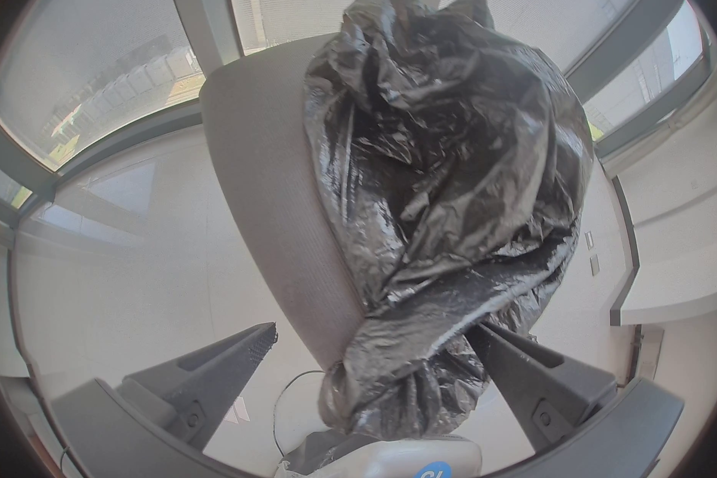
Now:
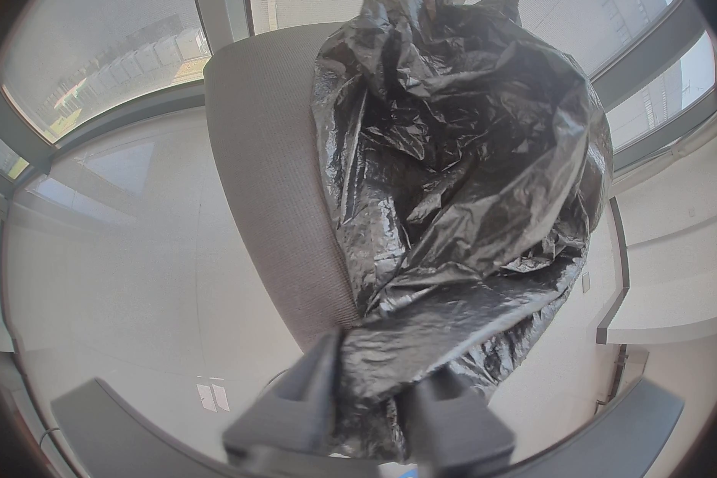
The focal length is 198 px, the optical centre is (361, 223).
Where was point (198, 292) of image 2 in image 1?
[211, 304]
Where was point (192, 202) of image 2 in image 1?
[199, 218]
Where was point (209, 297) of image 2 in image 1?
[222, 308]
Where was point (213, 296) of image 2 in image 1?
[226, 307]
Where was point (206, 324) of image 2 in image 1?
[221, 335]
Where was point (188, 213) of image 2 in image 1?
[195, 229]
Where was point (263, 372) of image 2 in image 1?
[279, 377]
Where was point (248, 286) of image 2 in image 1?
[259, 294]
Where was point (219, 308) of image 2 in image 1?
[233, 318]
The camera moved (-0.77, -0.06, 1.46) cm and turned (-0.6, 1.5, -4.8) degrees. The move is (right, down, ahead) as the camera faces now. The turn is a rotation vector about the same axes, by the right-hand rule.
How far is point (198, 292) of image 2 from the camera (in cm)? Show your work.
Same point in image 1: (211, 304)
Lens distortion: too large to triangulate
Depth ≈ 42.3 cm
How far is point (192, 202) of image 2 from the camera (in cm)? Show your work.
Same point in image 1: (199, 218)
Lens distortion: too large to triangulate
Depth ≈ 46.8 cm
